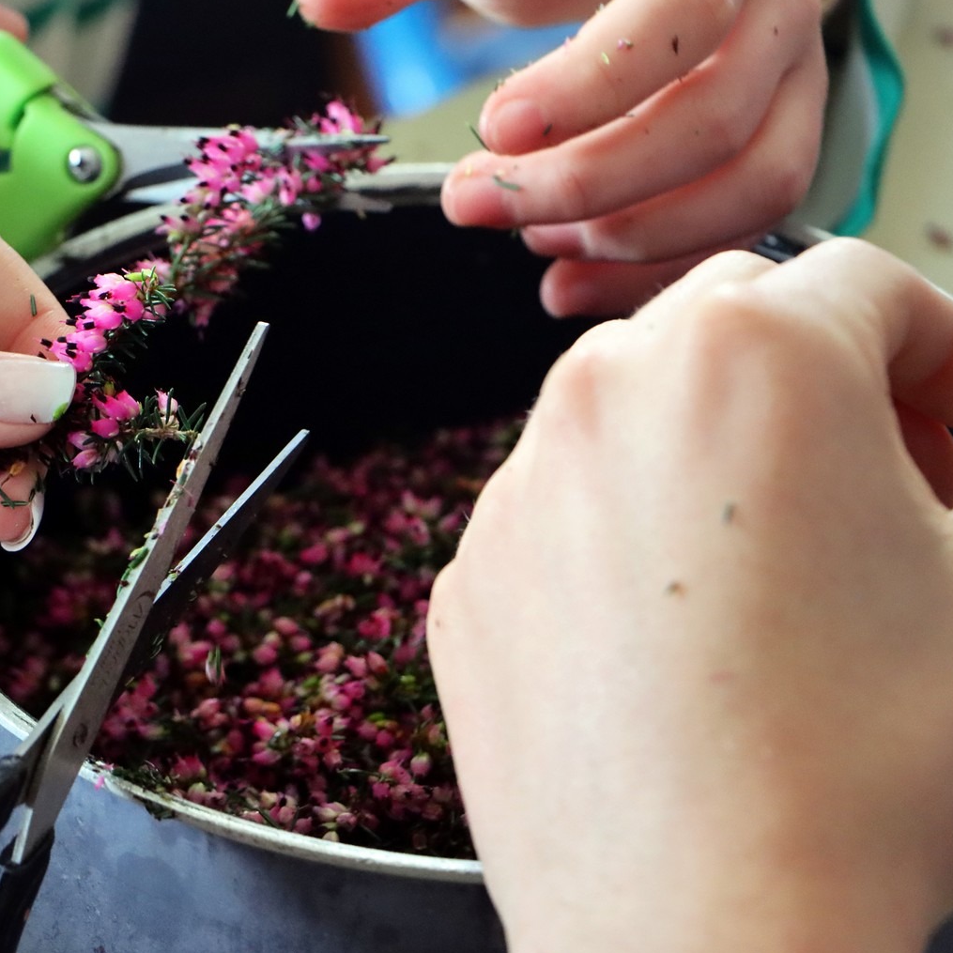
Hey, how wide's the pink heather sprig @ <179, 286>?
About 2.2 cm, judging by the image.
